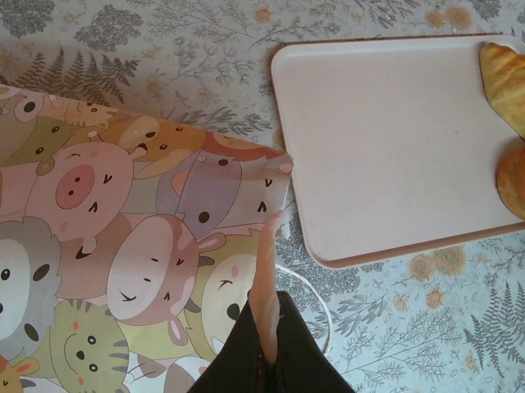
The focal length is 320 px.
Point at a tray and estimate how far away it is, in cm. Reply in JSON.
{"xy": [396, 139], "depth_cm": 39.7}
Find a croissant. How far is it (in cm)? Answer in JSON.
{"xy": [502, 65], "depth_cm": 40.9}
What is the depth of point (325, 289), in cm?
35.0
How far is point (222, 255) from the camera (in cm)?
14.9
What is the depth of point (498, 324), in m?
0.378
